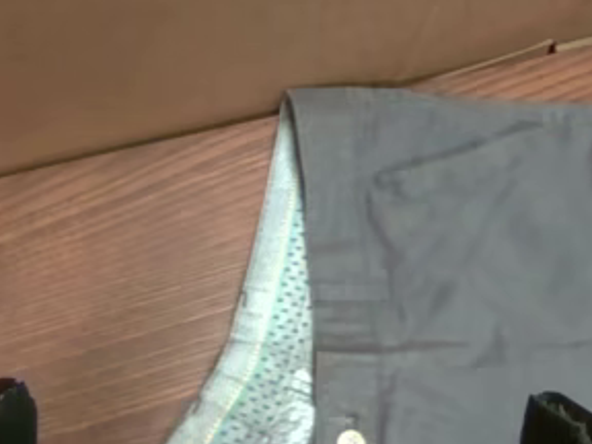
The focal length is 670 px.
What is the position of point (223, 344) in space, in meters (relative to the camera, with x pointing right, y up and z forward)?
(-0.044, -0.073, 0.408)

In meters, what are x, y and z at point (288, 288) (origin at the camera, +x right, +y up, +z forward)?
(-0.005, -0.041, 0.422)

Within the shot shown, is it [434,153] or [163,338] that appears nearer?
[163,338]

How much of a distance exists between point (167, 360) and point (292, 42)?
0.20 meters

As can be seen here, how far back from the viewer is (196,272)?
0.42 meters

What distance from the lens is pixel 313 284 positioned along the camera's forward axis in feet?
1.40

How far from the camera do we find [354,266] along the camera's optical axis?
1.417 ft

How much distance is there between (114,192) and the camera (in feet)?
1.42

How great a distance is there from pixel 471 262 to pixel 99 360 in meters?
0.24

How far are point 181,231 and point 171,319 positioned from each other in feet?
0.19

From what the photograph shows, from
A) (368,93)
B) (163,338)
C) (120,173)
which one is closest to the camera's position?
(163,338)

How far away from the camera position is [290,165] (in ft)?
1.48

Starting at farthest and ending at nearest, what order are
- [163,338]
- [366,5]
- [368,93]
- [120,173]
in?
[368,93]
[120,173]
[163,338]
[366,5]

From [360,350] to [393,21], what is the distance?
7.94 inches

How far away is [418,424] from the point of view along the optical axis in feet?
1.32

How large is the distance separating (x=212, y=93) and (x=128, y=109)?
5.3 cm

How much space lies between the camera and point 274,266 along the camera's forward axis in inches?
16.79

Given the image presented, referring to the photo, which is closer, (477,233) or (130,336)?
(130,336)

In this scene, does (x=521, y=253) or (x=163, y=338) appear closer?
(x=163, y=338)

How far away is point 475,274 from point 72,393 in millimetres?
259

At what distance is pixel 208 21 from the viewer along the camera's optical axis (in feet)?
1.12

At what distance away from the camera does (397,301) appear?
427mm

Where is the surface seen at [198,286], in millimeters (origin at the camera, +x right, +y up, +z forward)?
(-61, -40, 418)
